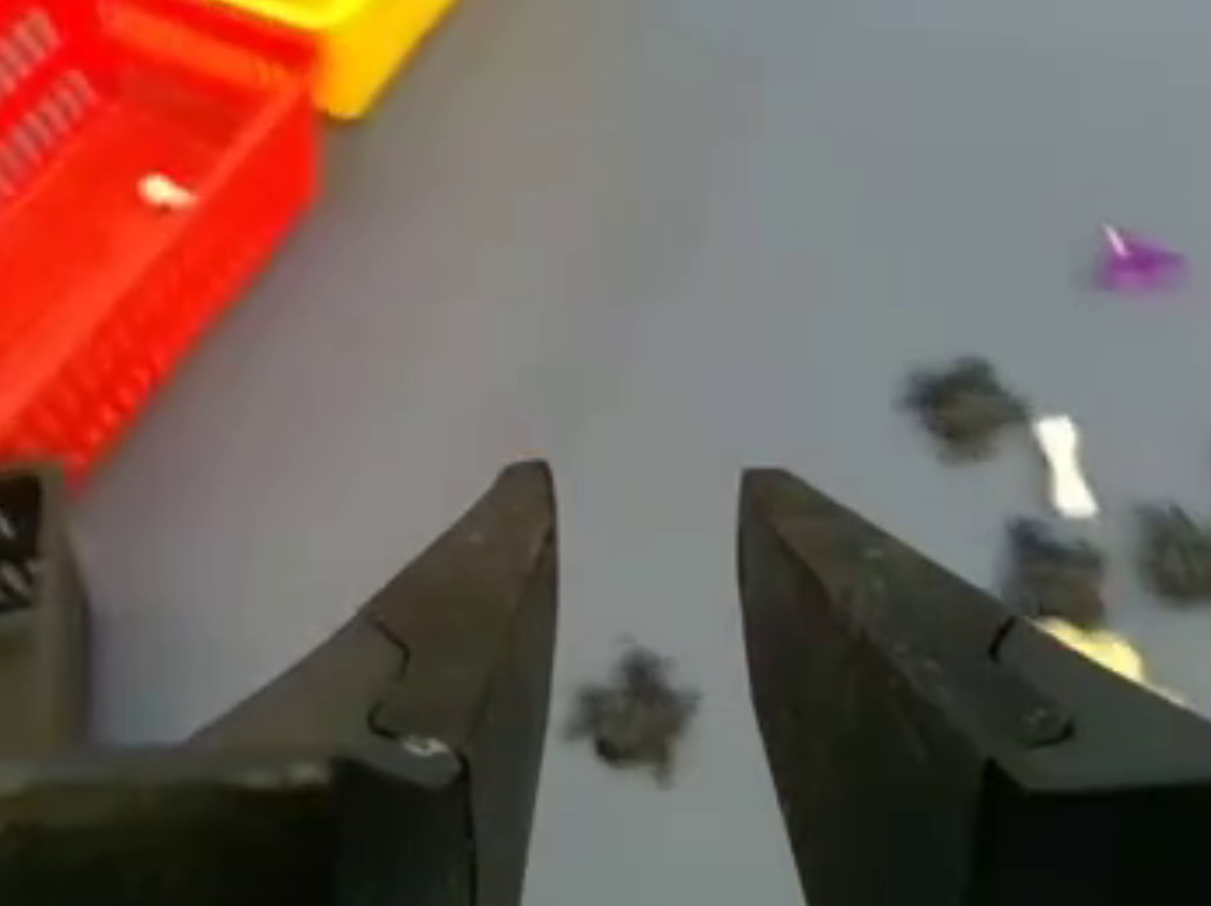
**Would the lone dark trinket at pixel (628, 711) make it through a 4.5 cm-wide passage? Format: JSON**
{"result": true}

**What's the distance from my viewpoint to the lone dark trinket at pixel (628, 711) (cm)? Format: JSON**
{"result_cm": 26.4}

